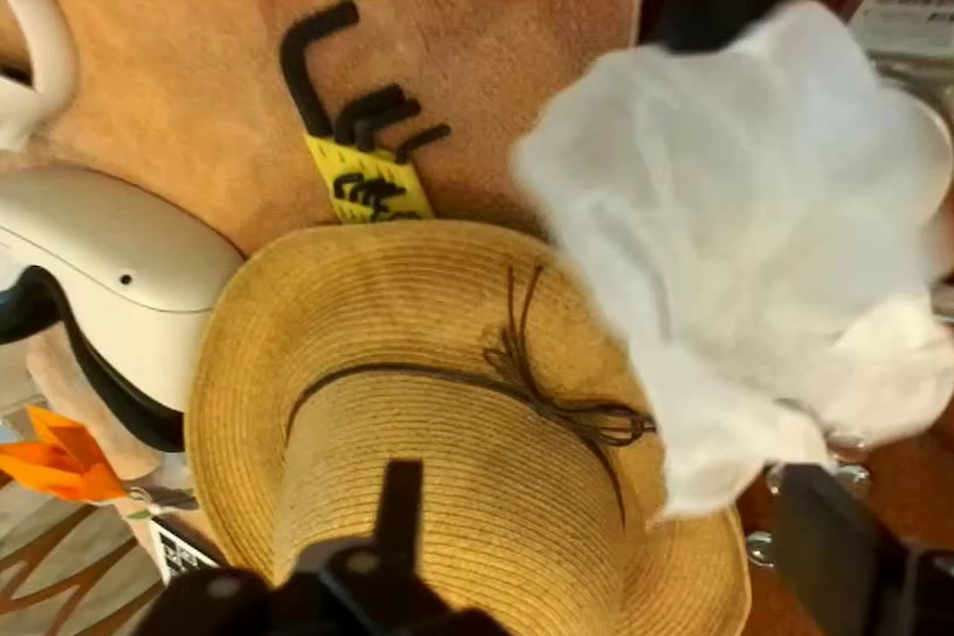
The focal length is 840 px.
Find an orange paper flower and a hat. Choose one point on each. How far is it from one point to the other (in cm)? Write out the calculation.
Orange paper flower: pixel (54, 457), depth: about 46.3 cm
Hat: pixel (446, 481), depth: about 34.7 cm
Difference in the image plane: about 21.7 cm
Depth difference = 46.3 - 34.7 = 11.6 cm
Distance = sqrt(difference in the image plane^2 + depth difference^2) = sqrt(21.7^2 + 11.6^2) = 24.6 cm
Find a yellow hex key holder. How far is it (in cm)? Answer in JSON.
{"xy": [366, 177], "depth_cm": 39.3}
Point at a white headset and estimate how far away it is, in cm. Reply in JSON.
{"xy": [104, 251], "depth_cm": 42.5}
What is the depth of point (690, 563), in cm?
41.4
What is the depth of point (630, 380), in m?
0.390
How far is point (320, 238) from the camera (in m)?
0.397
